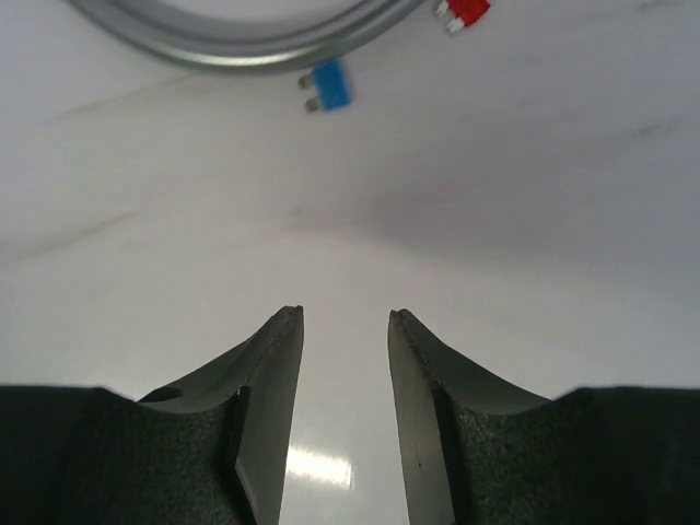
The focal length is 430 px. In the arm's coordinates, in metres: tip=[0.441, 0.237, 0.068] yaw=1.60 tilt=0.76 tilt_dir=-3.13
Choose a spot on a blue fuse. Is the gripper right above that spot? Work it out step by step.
Blue fuse: at (326, 77)
Going straight down, the gripper lands at: (339, 292)
Gap right in the picture ≈ -0.005 m
Gap up in the picture ≈ 0.093 m
Picture right, in the arm's axes = (cos(yaw), sin(yaw)) = (cos(1.60), sin(1.60)) = (-0.029, 1.000)
Picture up, in the arm's axes = (-sin(yaw), cos(yaw)) = (-1.000, -0.029)
Move = gap right · picture right + gap up · picture up = -0.005 · (-0.029, 1.000) + 0.093 · (-1.000, -0.029) = (-0.093, -0.008) m
Target = tip + move = (0.441, 0.237) + (-0.093, -0.008) = (0.348, 0.229) m
Length of the move = √((-0.093)² + (-0.008)²) = 0.093 m
Lined up (within 0.02 m)? 0.093 ≥ 0.02, so no
